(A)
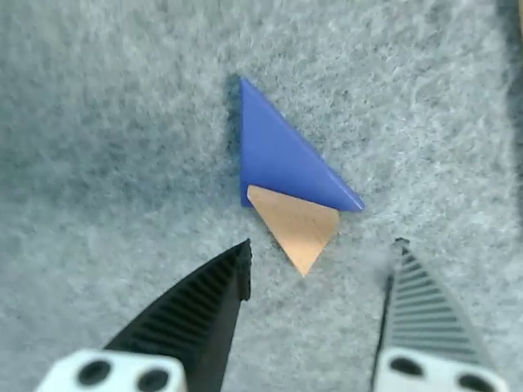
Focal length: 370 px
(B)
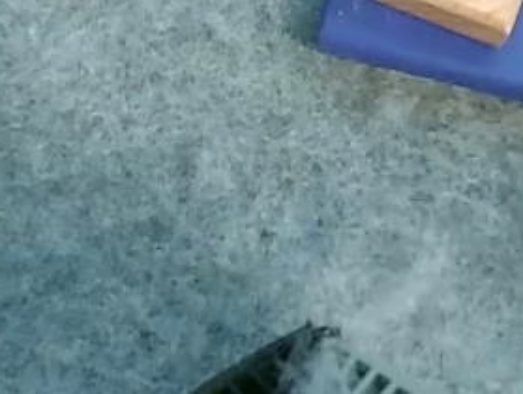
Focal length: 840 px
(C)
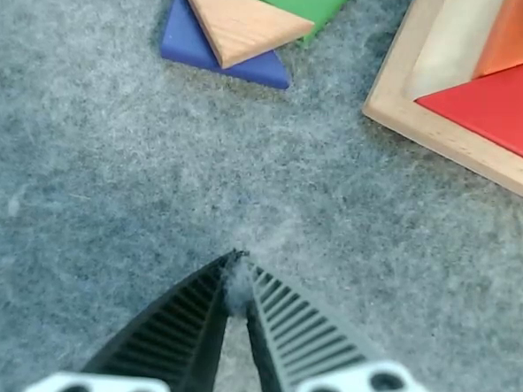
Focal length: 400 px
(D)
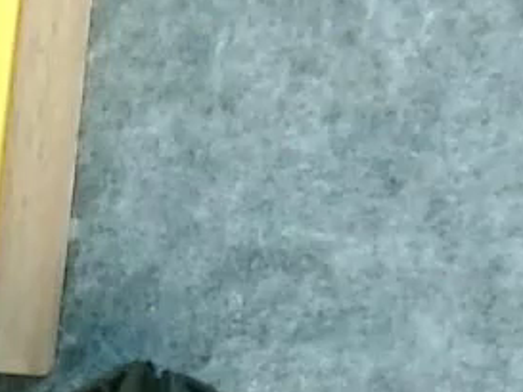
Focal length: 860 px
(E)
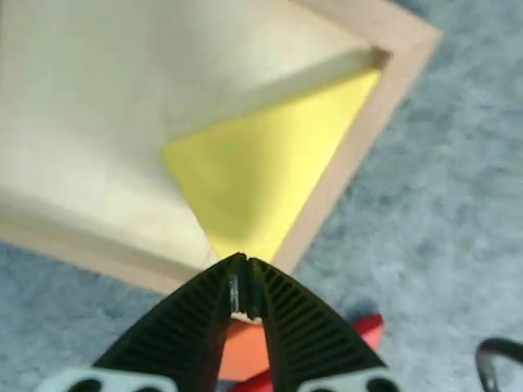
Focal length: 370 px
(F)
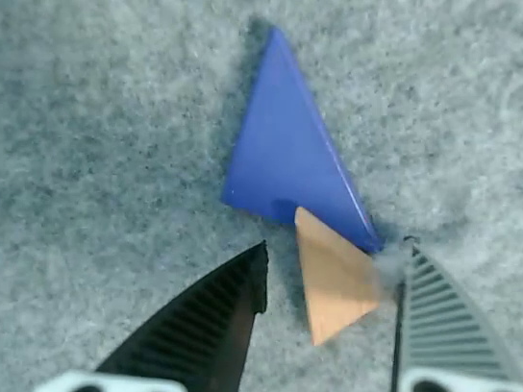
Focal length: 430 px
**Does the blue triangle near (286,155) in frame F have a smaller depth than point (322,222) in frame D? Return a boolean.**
true

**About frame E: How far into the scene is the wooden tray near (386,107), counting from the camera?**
10.7 centimeters

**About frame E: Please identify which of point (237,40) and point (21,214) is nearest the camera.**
point (237,40)

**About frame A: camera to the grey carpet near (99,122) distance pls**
14.3 centimeters

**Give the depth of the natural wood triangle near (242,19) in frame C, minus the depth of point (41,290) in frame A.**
-3.7 centimeters

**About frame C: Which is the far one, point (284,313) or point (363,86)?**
point (363,86)

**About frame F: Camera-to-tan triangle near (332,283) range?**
12.2 centimeters

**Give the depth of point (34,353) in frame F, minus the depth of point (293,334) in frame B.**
2.4 centimeters

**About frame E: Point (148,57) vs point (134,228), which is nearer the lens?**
point (148,57)

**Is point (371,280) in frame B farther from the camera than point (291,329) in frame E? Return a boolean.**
true

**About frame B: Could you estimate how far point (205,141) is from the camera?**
14.4 centimeters

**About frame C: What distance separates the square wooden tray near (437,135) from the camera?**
14.4 centimeters

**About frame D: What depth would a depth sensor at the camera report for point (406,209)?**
14.0 centimeters

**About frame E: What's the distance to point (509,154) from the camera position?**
12.3 centimeters

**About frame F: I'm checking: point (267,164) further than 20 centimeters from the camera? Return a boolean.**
false

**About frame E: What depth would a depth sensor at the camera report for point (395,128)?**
11.9 centimeters

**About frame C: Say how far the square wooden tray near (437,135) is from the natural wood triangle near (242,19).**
7.9 centimeters

